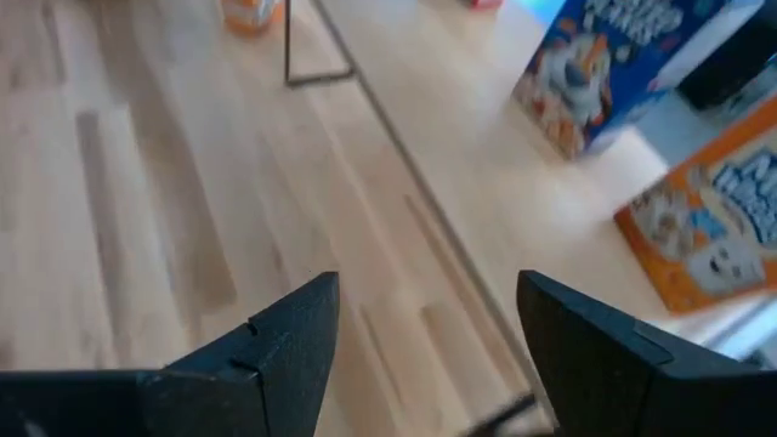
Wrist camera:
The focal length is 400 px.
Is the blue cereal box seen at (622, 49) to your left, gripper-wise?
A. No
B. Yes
A
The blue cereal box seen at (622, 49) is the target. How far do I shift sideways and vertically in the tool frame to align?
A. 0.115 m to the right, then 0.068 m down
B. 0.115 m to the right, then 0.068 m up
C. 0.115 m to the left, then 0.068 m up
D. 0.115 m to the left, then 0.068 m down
B
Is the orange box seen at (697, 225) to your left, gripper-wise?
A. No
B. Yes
A
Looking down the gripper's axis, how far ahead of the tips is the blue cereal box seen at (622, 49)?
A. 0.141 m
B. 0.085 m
A
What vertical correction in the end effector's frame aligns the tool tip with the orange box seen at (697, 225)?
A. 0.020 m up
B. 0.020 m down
B
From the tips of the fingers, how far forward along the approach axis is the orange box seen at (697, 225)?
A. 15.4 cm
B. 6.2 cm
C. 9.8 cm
C
